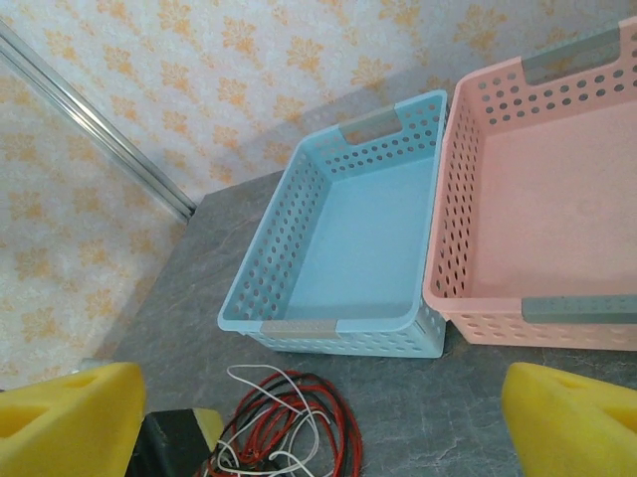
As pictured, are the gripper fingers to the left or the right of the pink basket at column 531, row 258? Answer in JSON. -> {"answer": "left"}
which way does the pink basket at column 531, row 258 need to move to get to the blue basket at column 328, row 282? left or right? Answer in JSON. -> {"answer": "left"}
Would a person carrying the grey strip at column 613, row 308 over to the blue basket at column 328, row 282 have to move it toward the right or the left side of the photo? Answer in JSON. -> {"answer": "left"}
